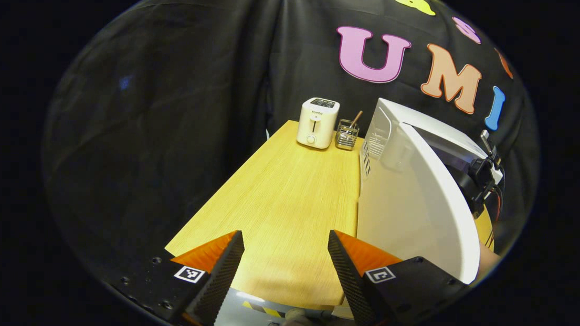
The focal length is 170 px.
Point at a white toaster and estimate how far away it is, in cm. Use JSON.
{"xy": [319, 114], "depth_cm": 51.2}
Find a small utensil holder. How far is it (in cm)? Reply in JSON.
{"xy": [347, 130], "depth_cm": 59.5}
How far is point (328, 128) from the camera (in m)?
0.539
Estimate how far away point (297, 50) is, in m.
0.607
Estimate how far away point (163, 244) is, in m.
0.356
